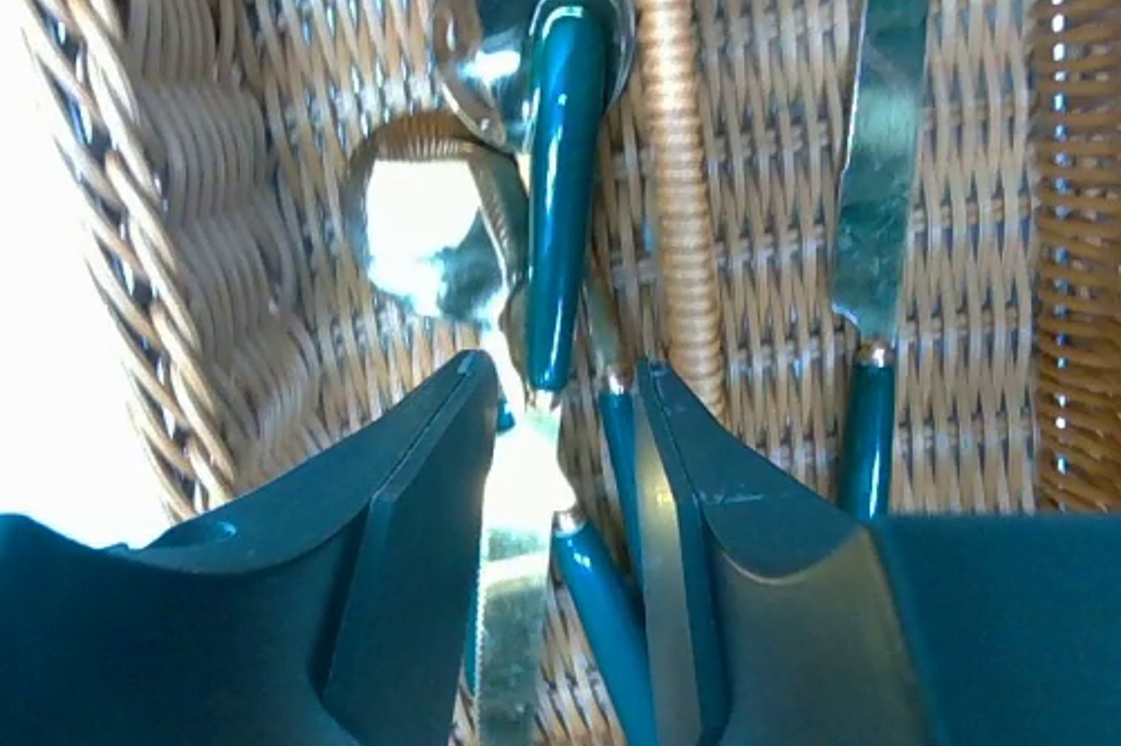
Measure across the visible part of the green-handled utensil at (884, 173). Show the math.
Real size ≈ 1.5 cm
Endpoints: (845, 170), (914, 176)
Apparent size = √((914 − 845)² + (176 − 170)²) = 69 px
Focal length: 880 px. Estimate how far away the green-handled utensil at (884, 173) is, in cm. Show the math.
Depth = focal length × real size ÷ apparent size = 880 × 1.5 ÷ 69 = 19.1 cm
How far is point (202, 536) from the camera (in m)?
0.07
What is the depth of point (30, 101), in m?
0.14
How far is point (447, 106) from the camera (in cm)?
19.1
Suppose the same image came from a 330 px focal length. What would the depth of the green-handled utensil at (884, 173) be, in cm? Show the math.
Depth = focal length × real size ÷ apparent size = 330 × 1.5 ÷ 69 = 7.2 cm
